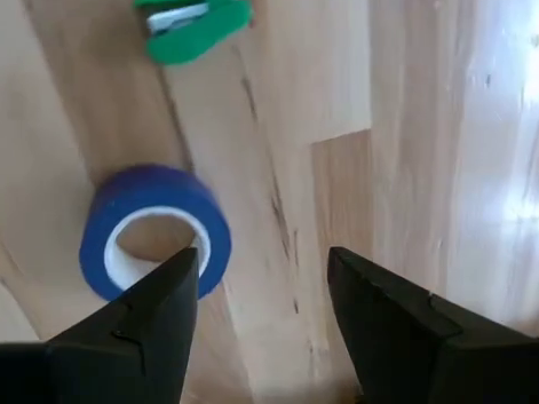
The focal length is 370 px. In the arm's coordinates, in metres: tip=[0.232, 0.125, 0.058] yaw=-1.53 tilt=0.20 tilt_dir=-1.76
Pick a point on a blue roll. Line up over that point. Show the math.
Blue roll: at (156, 231)
Spot straight below the gripper: (228, 178)
Error right in the picture ≈ -0.035 m
Error up in the picture ≈ -0.022 m
Picture right, in the arm's axes = (cos(yaw), sin(yaw)) = (cos(-1.53), sin(-1.53)) = (0.041, -0.999)
Picture up, in the arm's axes = (-sin(yaw), cos(yaw)) = (0.999, 0.041)
Move = error right × picture right + error up × picture up = -0.035 × (0.041, -0.999) + (-0.022) × (0.999, 0.041) = (-0.023, 0.034) m
Target = tip + move = (0.232, 0.125) + (-0.023, 0.034) = (0.209, 0.159) m
Distance to move = √((-0.023)² + 0.034²) = 0.041 m
Lined up to begin with (within 0.02 m)? 0.041 ≥ 0.02, so no
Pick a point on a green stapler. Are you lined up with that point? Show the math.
Green stapler: at (192, 15)
Spot straight below the gripper: (228, 178)
Error right in the picture ≈ -0.015 m
Error up in the picture ≈ 0.068 m
Picture right, in the arm's axes = (cos(yaw), sin(yaw)) = (cos(-1.53), sin(-1.53)) = (0.041, -0.999)
Picture up, in the arm's axes = (-sin(yaw), cos(yaw)) = (0.999, 0.041)
Move = error right × picture right + error up × picture up = -0.015 × (0.041, -0.999) + 0.068 × (0.999, 0.041) = (0.067, 0.018) m
Target = tip + move = (0.232, 0.125) + (0.067, 0.018) = (0.299, 0.143) m
Distance to move = √(0.067² + 0.018²) = 0.069 m
Lined up (within 0.02 m)? 0.069 ≥ 0.02, so no
